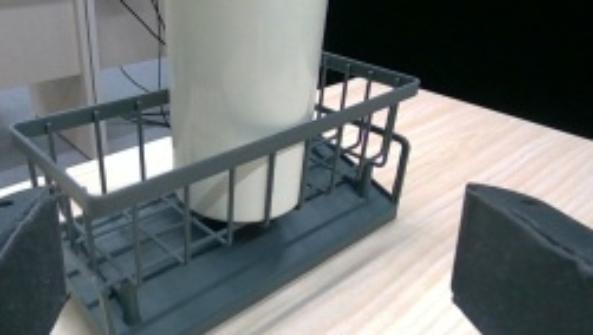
I want to know how far the basket located at (109, 199) is from the point at (5, 93). A rough figure will do.
approx. 247 centimeters
So how far away from us is the point at (211, 232) in this picture? A rough figure will do.
approx. 28 centimeters
Is the basket located at (109, 199) less than 15 centimeters away from where the picture was taken? Write 1 for yes and 0 for no.
0
Which has the lower depth value, the point at (43, 109) or the point at (303, 305)?
the point at (303, 305)
